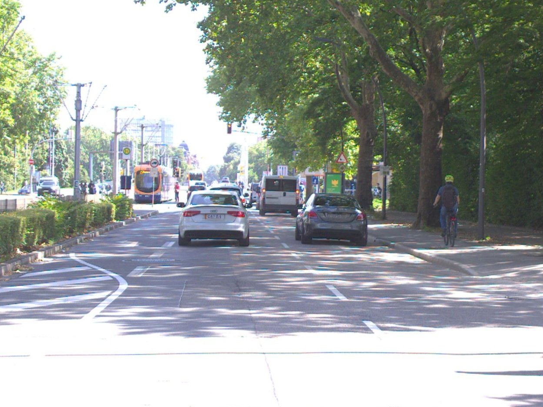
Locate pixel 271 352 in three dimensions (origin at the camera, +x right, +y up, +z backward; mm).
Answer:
(-5, -1381, -13939)

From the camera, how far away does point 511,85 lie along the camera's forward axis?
45080mm

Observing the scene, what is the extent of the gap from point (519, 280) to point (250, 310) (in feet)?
29.2

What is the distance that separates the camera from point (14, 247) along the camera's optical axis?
27.6 meters

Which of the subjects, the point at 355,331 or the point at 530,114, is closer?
the point at 355,331

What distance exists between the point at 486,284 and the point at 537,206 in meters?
28.3

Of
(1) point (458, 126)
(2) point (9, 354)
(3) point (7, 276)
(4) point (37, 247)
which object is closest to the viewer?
(2) point (9, 354)

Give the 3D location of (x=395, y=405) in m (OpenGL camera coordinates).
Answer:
(0.88, -1.43, -10.65)

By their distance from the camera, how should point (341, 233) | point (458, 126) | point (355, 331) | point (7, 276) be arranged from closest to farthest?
point (355, 331), point (7, 276), point (341, 233), point (458, 126)

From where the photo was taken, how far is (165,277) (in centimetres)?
2512

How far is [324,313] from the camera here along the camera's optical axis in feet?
60.2

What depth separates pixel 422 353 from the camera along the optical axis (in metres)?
14.2

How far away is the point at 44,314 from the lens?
1790cm

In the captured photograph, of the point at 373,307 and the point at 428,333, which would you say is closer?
the point at 428,333

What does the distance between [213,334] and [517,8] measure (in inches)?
1299

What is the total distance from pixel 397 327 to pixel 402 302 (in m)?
3.50

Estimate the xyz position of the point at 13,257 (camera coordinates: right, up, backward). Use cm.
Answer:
(-495, -103, -2863)

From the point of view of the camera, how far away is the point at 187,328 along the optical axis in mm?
16180

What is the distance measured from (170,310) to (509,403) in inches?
314

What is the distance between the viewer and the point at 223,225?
120 ft

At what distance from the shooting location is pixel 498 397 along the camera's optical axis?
11335 millimetres

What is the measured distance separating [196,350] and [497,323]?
497cm

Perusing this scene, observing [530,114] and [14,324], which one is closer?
[14,324]
